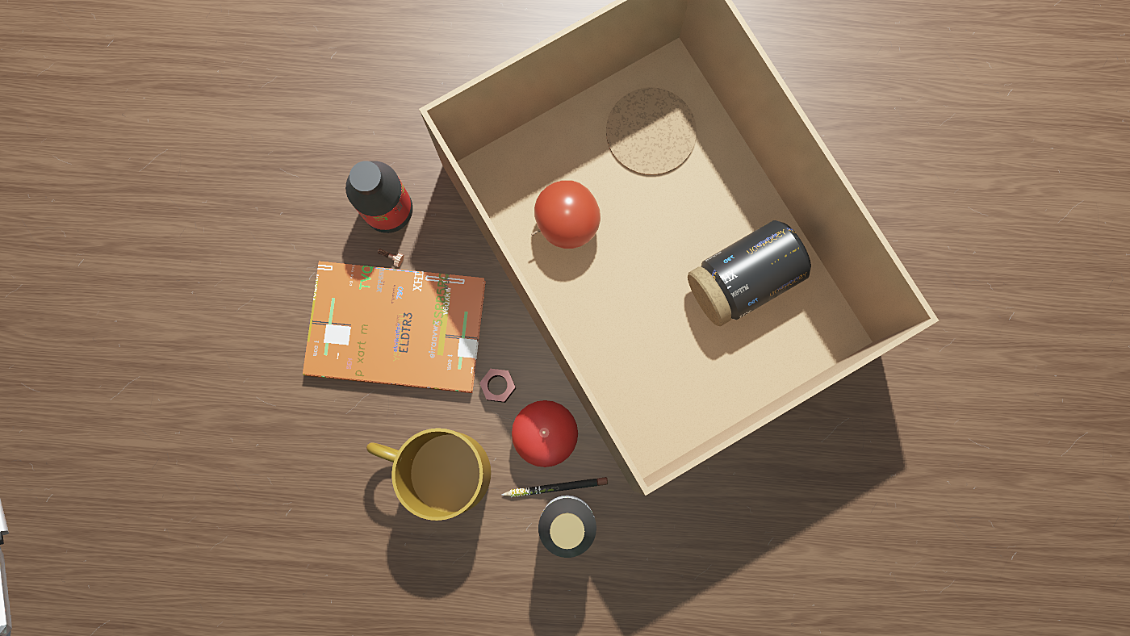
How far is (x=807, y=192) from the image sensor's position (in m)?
0.973

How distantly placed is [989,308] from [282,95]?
79.1 cm

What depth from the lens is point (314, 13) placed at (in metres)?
1.087

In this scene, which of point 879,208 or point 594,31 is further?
point 879,208

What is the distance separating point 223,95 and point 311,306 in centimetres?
25.6

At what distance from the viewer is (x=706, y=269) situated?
98.6 centimetres

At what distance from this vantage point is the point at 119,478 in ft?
3.323

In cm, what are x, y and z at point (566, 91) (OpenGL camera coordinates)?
(0.1, 24.0, -104.3)

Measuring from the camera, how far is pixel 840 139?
1064 mm

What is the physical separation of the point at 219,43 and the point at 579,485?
0.620 metres

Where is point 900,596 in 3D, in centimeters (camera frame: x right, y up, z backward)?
(33.9, -28.1, -99.3)

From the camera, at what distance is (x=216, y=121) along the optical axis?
106.9 cm

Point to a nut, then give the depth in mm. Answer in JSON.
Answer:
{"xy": [489, 378], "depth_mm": 1010}

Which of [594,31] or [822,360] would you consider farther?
[822,360]

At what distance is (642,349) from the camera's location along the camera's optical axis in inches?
40.47

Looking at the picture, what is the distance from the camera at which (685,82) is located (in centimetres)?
107.1

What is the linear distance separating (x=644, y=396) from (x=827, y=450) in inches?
7.74
